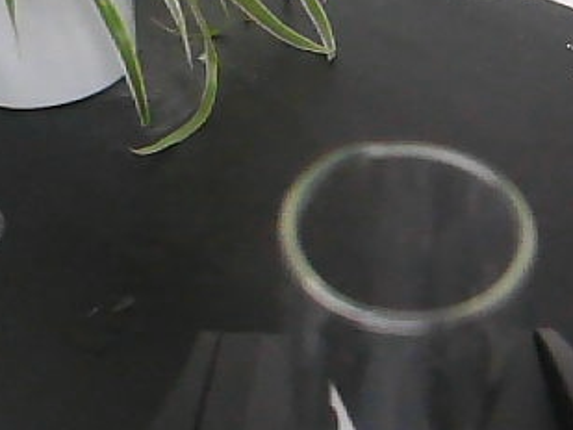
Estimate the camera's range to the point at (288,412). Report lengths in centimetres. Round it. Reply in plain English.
The point at (288,412) is at a depth of 10 cm.

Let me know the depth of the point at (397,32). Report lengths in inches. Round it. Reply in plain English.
The point at (397,32) appears at a camera distance of 32 in.

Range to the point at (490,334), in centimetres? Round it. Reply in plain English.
The distance between the lens and the point at (490,334) is 9 cm.

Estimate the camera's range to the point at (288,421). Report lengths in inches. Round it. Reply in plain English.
Measured from the camera, the point at (288,421) is 4 in away.

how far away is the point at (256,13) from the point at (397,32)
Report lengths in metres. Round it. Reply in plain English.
The point at (256,13) lies at a distance from the point at (397,32) of about 0.13 m.

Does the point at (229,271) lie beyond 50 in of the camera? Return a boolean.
false

